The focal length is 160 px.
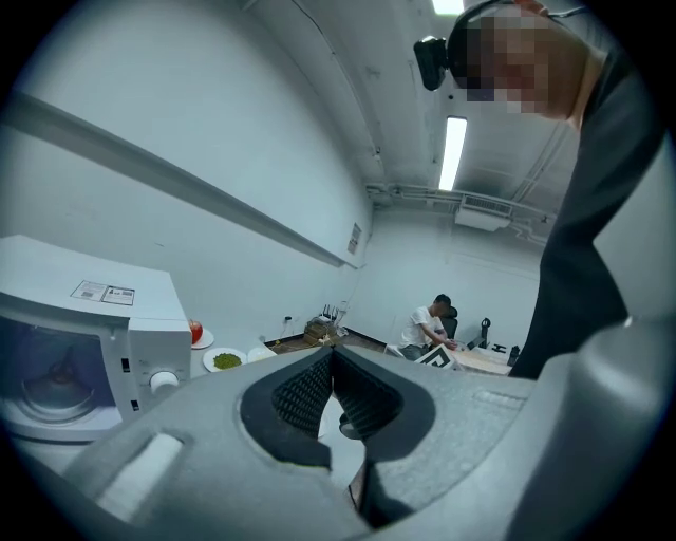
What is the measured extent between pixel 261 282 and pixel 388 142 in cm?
263.1

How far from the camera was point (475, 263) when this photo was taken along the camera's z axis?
8.416 ft

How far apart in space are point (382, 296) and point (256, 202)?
2894mm

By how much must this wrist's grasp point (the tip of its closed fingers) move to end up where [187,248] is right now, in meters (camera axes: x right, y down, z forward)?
(-1.093, -0.198, 0.814)

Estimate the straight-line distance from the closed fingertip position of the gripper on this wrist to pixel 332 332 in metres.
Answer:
2.716

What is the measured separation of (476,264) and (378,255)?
2.061 meters

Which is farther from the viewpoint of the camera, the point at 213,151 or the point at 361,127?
the point at 361,127

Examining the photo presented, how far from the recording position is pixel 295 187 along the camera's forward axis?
4.942 feet

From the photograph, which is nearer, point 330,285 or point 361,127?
point 361,127

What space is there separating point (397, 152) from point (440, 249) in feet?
6.657

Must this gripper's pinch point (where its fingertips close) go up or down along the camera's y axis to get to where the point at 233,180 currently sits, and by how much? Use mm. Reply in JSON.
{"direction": "up", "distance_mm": 704}

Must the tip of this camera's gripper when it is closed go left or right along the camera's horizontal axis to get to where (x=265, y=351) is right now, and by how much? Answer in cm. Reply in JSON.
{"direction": "left", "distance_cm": 27.8}

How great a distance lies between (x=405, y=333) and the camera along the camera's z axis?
1.885m

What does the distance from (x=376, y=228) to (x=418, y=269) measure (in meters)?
1.327

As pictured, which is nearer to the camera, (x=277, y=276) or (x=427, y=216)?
(x=277, y=276)

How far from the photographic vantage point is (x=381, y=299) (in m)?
3.268

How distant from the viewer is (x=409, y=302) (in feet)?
9.907

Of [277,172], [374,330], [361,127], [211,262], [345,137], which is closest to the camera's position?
[211,262]

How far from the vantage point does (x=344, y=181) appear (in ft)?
7.459

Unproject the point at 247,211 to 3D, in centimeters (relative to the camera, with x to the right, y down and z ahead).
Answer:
(-78.4, -50.9, 128.7)

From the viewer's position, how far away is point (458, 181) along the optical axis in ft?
7.402

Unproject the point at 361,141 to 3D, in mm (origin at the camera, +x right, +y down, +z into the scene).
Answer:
(387, -1857, 1948)

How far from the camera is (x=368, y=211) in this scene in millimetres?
3317

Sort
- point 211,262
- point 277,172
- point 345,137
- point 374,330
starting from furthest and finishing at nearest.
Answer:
1. point 374,330
2. point 345,137
3. point 277,172
4. point 211,262

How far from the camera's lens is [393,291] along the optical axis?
3.193 m

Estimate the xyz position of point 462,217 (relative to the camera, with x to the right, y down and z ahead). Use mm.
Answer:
(2377, -964, 2458)

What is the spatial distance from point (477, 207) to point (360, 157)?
2147 millimetres
